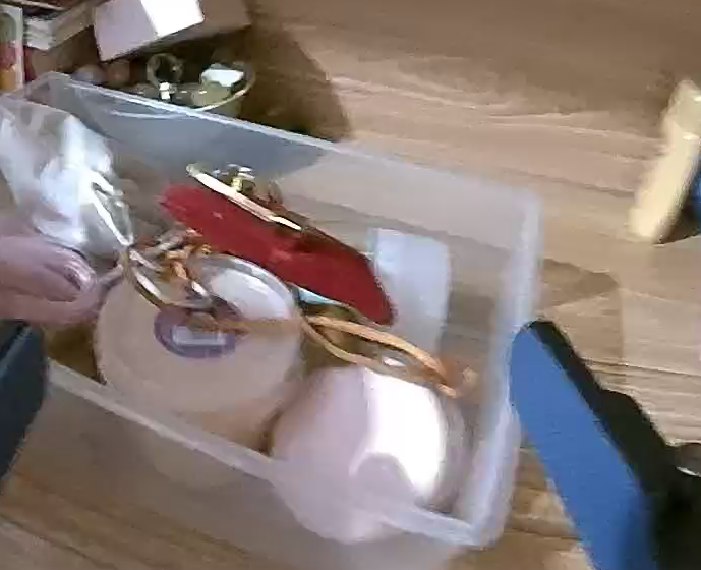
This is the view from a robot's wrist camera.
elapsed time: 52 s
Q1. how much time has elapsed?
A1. 52 s have elapsed.

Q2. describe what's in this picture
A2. A clear plastic bin of mixed items, including a red flat item, a round pale container and tan cord, sits on a wood-grain surface between two blue and black gripper jaws.

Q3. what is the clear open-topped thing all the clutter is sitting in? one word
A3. bin

Q4. Does the gap between the lens and the pink round case at (376, 444) exceed 10cm? True or false?
A4. True

Q5. Determine whether the red pouch at (285, 250) is positioned at a distance of less than 8.8cm from the camera. True or false?
A5. False

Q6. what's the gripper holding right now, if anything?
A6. nothing, jaws are open

Q7. Note to self: check how much farther pixel (43, 134) is from the camera than the bin wall at (387, 546). Use centimetres.
A7. 6.5cm

